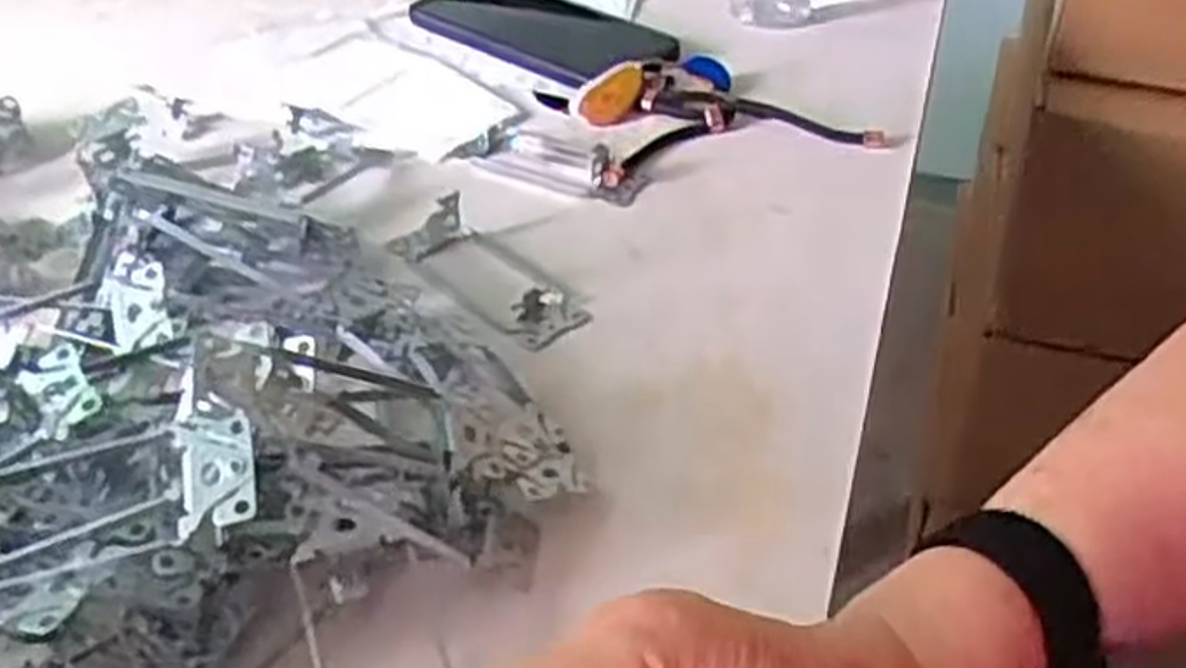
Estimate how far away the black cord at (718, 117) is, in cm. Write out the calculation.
Edges: (606, 178), (893, 138)
True size ≈ 16.1 cm
Apparent size = √((893 − 606)² + (178 − 138)²) = 290 px
Focal length ≈ 1170 px
Depth = focal length × true size / apparent size = 1170 × 16.1 / 290 = 65.0 cm
